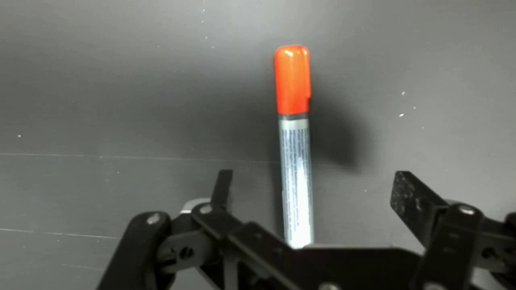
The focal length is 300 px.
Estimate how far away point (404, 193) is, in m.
0.149
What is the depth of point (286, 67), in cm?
16.3
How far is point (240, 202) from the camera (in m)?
0.200
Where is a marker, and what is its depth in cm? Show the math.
Position in the image: (296, 161)
Opposite edges: (280, 147), (309, 145)
Apparent span = sqrt((309 - 280)^2 + (147 - 145)^2) = 29 px
Real span ≈ 1.8 cm
Distance = focal length * real span / apparent span = 300 * 1.8 / 29 = 18.6 cm
